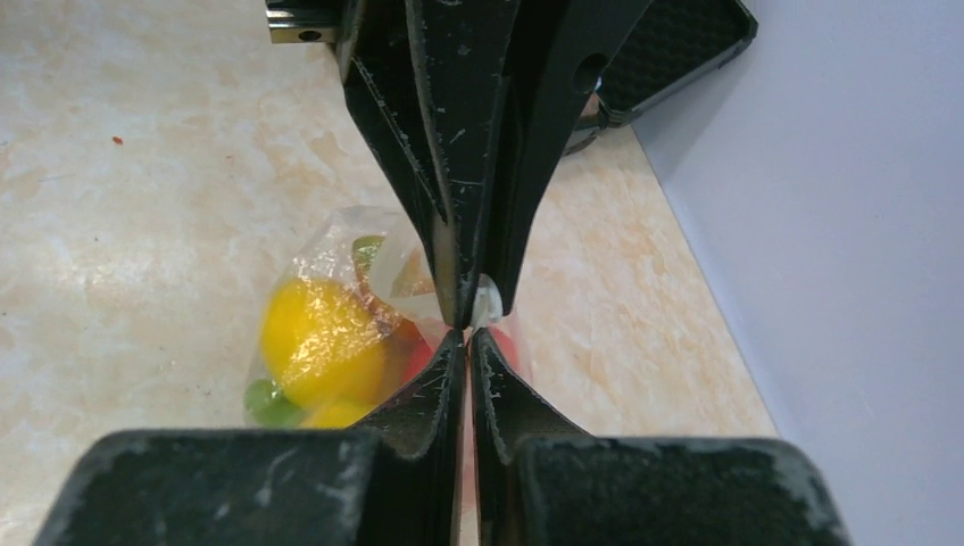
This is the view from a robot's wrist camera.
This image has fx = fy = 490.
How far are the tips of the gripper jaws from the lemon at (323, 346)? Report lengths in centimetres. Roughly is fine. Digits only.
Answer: 13
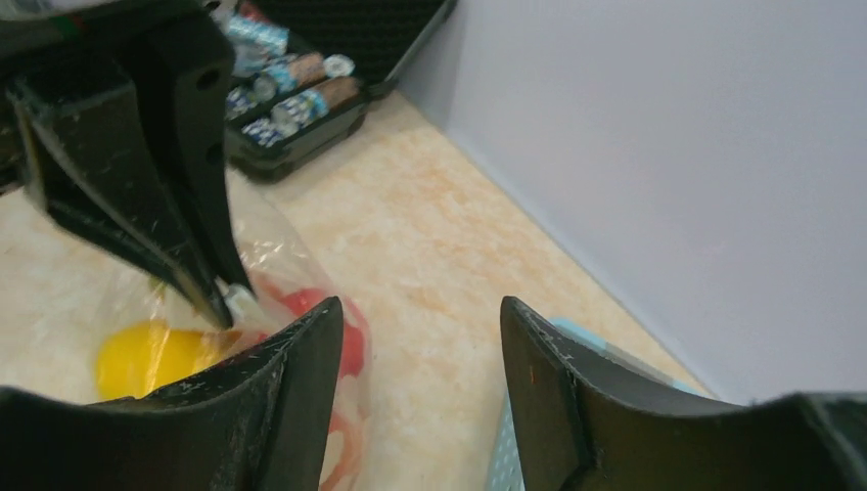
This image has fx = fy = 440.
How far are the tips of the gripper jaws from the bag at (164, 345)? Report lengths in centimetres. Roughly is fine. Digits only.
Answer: 18
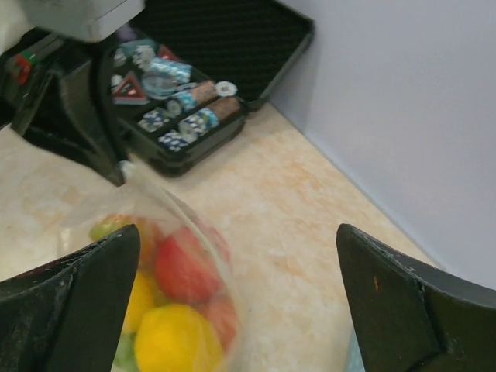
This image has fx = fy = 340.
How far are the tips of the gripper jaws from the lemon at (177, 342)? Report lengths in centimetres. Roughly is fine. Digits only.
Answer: 16
